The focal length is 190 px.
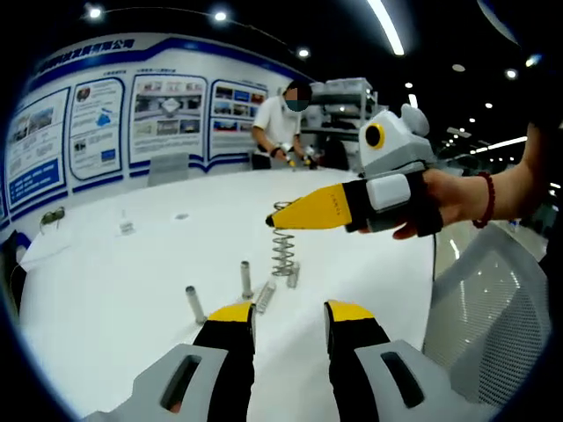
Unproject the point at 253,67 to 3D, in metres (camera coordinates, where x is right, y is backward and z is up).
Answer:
(-0.474, -2.081, 2.186)

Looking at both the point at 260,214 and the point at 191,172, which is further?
the point at 191,172

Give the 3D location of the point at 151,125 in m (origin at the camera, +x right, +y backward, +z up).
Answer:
(-1.452, -1.454, 0.977)

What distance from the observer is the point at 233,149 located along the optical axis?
239.7cm

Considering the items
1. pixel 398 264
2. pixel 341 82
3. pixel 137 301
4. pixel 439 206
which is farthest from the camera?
pixel 341 82

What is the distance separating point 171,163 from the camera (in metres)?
1.469

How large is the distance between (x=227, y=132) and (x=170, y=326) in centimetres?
248.3

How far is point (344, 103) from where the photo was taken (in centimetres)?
241.1

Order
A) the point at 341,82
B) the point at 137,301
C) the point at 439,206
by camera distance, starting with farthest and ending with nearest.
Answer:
the point at 341,82 → the point at 137,301 → the point at 439,206

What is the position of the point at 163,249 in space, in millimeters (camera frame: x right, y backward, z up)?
(-253, -321, -70)

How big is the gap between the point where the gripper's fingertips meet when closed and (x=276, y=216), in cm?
8.1

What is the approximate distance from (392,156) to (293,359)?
228mm

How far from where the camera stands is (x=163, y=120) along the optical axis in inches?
60.52

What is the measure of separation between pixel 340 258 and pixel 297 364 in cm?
22.9

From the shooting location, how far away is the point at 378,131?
154 millimetres

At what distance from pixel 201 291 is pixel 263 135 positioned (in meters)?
1.398

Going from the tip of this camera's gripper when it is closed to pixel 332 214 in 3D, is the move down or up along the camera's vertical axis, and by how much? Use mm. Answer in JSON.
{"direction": "up", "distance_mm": 59}

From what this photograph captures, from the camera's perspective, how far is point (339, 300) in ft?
0.790

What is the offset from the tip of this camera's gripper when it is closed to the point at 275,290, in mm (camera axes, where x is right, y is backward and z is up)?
(-18, -142, -51)

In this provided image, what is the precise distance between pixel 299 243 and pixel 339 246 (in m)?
0.086

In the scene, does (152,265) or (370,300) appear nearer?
(370,300)

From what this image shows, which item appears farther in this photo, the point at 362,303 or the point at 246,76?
the point at 246,76

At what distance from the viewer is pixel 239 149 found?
246.4cm

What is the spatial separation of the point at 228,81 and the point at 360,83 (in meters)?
1.735

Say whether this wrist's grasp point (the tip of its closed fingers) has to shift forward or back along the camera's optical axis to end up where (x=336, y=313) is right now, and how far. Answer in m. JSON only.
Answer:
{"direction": "back", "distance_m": 0.030}

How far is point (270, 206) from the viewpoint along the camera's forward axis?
608 mm

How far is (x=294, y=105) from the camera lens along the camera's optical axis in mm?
1397
